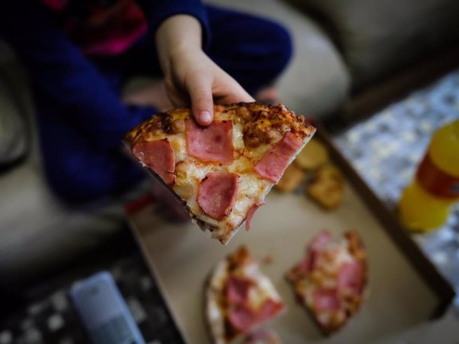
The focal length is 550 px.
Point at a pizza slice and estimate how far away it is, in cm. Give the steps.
Pixel: (220, 159)
Endpoints: (144, 165), (301, 148)
Apparent size = √((301 - 144)² + (165 - 148)²) = 158 px
Real size ≈ 13.5 cm
Distance from the camera = focal length · real size / apparent size = 550 · 13.5 / 158 = 47.0 cm
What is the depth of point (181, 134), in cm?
48.1
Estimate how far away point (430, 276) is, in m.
0.665
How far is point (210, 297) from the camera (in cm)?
68.7
